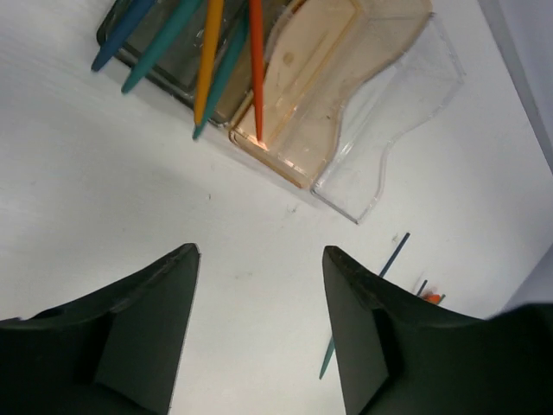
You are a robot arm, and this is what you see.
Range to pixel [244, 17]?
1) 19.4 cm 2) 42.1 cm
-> 1
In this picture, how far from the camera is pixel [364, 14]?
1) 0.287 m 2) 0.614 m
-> 1
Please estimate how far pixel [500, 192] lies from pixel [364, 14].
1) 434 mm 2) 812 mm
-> 1
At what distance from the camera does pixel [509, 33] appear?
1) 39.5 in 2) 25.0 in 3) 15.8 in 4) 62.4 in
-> 3
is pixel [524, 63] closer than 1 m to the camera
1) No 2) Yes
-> 2
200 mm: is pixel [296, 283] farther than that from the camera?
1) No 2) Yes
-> 2
